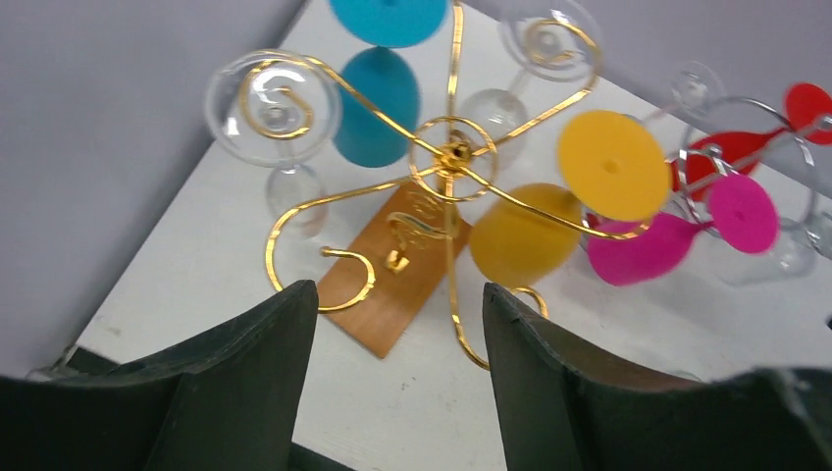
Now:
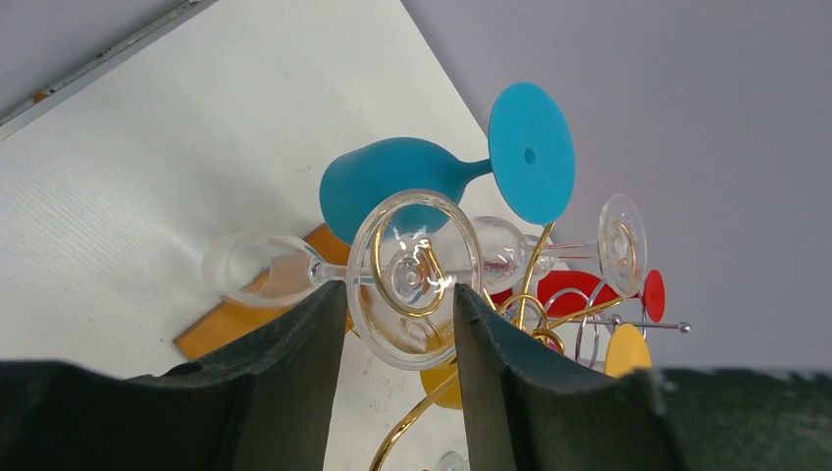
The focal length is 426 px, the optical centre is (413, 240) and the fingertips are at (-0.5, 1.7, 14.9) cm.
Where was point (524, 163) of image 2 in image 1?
[381, 6]
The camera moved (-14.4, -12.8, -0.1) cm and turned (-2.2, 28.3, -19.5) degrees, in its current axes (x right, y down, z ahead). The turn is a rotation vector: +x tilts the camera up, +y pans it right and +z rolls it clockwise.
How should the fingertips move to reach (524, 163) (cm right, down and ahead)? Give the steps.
In image 1: (381, 6)
Lens distortion: small
With the camera's turn undone = (381, 6) rotated by (2.2, -28.3, 19.5) degrees = (247, -83)
Parallax in x = 247 - 524 = -277 px
Pixels from centre = 247 - 413 = -166 px
Depth = (focal length * move right - pixels from centre * move ahead) / parallax = (426 * (-14.4) - (-166) * (-0.1)) / (-277) = (-6134.4 - 16.6) / (-277) = -6151 / (-277) = 22.2 cm
Right of the camera = (x - centre x) * depth / focal length = (524 - 413) * 22.2 / 426 = 5.8 cm
Down from the camera = (y - centre y) * depth / focal length = (163 - 240) * 22.2 / 426 = -4.0 cm
From the fingertips = (right, down, depth) - fingertips = (5.8, -4.0, 22.2) - (-0.5, 1.7, 14.9) = (6.3, -5.7, 7.3) cm
Would closing now pinch that exact spot? no
